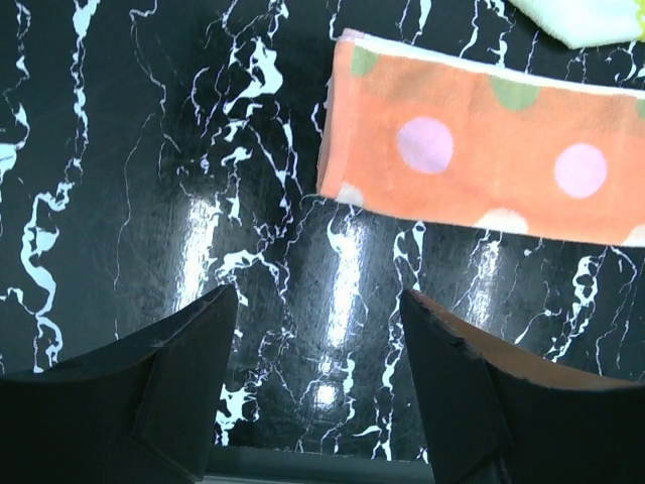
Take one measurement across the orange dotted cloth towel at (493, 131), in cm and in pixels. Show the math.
Real size ≈ 12.3 cm
Endpoints: (473, 226), (506, 70)
Size in the image = √((506 - 473)² + (226 - 70)²) = 159 px
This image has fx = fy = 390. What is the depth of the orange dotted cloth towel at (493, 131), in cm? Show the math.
Depth = focal length × real size / size in the image = 390 × 12.3 / 159 = 30.2 cm
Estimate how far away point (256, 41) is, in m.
0.280
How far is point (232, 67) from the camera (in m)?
0.280
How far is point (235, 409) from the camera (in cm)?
31.1
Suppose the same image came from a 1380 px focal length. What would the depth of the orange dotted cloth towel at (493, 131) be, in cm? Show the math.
Depth = focal length × real size / size in the image = 1380 × 12.3 / 159 = 106.8 cm
